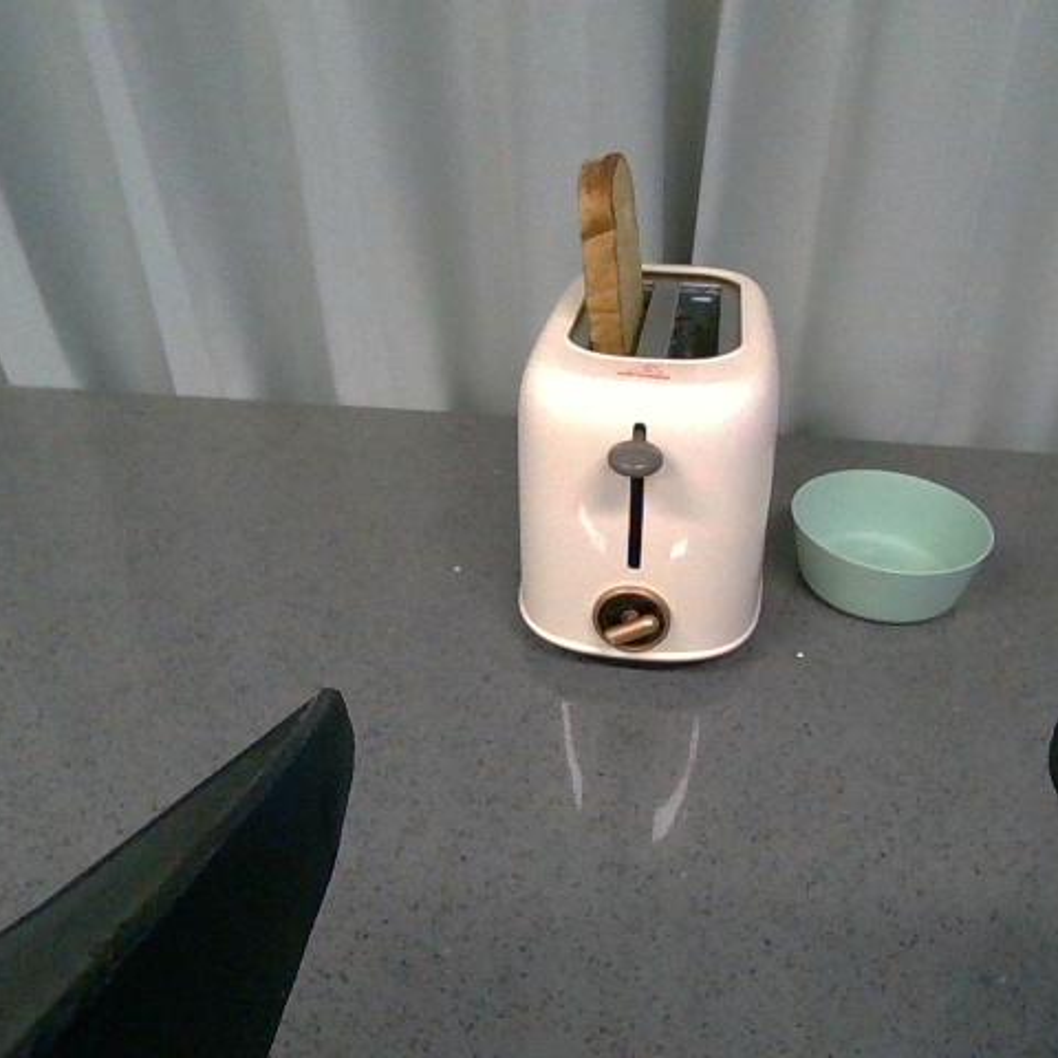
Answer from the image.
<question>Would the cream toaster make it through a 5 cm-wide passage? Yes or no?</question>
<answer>no</answer>
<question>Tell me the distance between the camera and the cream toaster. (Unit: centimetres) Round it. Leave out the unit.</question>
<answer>38</answer>
